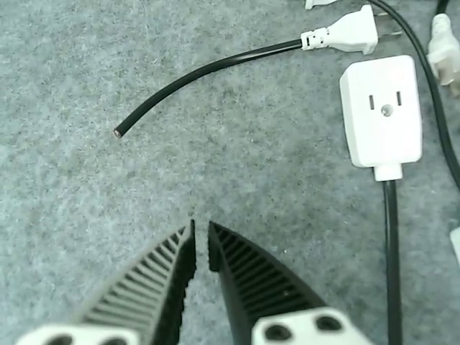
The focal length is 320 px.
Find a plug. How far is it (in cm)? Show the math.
Pixel: (379, 91)
Opposite edges: (375, 60), (390, 180)
Size in the image = sqrt((390 - 375)^2 + (180 - 60)^2) = 121 px
Real size ≈ 5.7 cm
Depth = focal length * real size / size in the image = 320 * 5.7 / 121 = 15.1 cm
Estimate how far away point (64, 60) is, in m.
0.216
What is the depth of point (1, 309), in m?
0.173
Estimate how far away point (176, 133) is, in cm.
18.9
